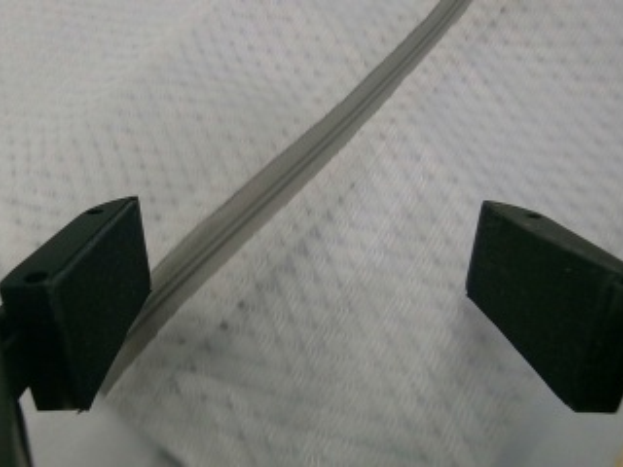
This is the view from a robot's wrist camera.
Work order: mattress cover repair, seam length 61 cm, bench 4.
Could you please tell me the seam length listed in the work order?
The seam length listed is 61 cm.
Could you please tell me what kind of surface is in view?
White textured fabric
The zipper @ (306, 154) from point (592, 176), distance?
about 9.4 centimeters
Tell me which of point (16, 318) and the zipper @ (306, 154) sits nearer to the lens.
point (16, 318)
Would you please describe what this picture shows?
Two dark gripper fingers are seen over a white, dimpled fabric with a long grey ridged strip running diagonally across it.
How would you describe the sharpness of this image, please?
Somewhat soft and grainy
